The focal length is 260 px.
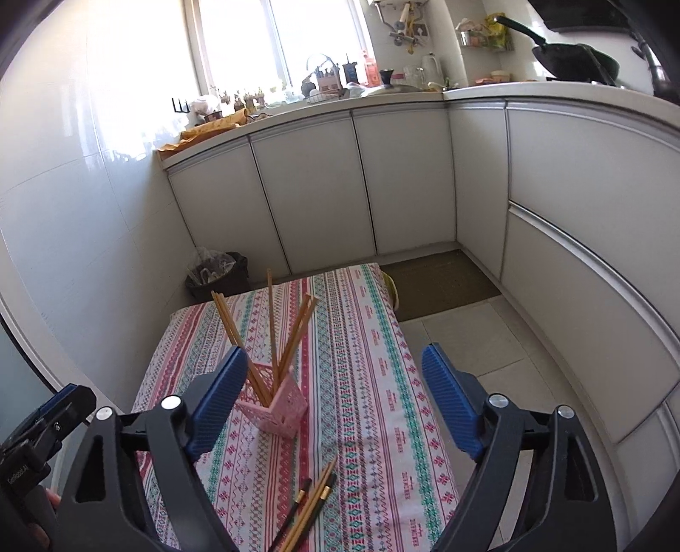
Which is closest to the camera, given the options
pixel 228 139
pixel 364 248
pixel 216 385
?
pixel 216 385

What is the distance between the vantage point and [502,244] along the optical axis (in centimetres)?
76.9

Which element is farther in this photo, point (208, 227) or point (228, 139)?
point (208, 227)

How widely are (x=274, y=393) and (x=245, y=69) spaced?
172.7cm

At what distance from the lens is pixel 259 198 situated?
983mm

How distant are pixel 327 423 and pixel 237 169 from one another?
0.932 meters

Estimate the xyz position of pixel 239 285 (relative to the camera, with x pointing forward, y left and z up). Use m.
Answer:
(0.960, 0.367, -0.018)

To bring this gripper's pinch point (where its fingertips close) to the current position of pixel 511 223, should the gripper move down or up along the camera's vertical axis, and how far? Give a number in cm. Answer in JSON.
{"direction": "up", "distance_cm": 22.0}

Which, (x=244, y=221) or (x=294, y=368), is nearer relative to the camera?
(x=294, y=368)

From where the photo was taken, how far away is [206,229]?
102.8cm

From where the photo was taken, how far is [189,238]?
1.028m

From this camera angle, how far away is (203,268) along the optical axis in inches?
39.77

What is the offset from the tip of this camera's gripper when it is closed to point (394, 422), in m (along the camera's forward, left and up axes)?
(0.198, -0.083, -0.164)

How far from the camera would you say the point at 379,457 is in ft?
0.946

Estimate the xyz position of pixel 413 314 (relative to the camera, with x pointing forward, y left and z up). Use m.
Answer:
(0.935, -0.288, -0.121)

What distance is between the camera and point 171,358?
0.522 meters

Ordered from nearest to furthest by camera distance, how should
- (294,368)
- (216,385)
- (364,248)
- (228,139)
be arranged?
(216,385) → (294,368) → (228,139) → (364,248)

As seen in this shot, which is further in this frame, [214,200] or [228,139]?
[214,200]

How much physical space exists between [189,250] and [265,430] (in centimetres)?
92.9

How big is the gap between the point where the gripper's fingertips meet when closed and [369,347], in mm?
350

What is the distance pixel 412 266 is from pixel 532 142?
792 millimetres

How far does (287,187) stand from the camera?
0.968 m

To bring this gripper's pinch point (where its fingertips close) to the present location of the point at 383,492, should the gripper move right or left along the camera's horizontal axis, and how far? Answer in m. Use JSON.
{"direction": "right", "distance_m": 0.059}

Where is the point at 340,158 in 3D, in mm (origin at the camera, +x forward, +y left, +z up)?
(922, -19, 469)

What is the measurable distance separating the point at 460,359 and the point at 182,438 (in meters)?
0.813

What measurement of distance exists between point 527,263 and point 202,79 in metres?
1.935

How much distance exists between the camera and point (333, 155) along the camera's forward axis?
0.915 m
